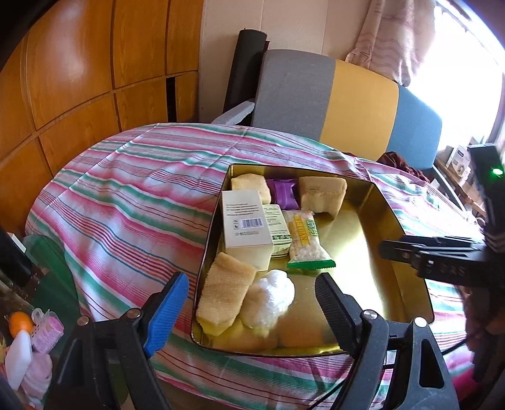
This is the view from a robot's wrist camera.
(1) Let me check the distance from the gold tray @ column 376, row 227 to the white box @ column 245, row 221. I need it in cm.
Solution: 24.4
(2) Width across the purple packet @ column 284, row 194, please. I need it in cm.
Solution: 4.4
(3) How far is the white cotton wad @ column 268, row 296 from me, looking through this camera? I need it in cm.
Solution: 16.6
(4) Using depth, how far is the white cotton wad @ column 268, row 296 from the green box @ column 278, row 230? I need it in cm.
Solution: 9.2
